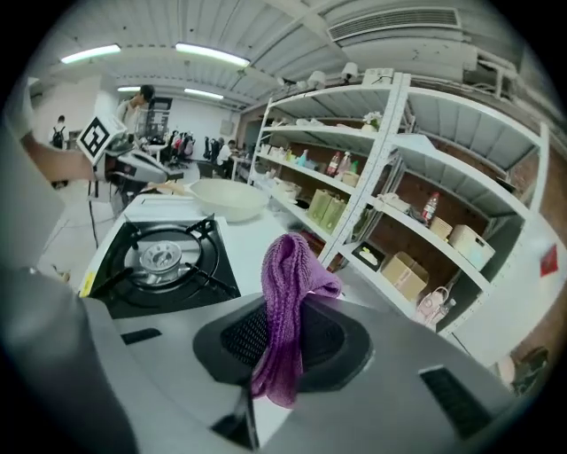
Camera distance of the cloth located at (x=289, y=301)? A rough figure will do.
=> About 8 centimetres.
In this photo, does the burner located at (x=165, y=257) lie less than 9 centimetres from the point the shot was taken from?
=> No.
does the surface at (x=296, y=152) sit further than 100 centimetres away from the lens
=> Yes.
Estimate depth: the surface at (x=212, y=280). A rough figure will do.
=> About 16 centimetres.
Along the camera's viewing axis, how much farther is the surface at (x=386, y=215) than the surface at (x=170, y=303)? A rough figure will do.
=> About 108 centimetres.
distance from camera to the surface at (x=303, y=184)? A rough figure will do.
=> About 218 centimetres.
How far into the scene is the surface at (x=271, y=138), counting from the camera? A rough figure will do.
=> About 216 centimetres.
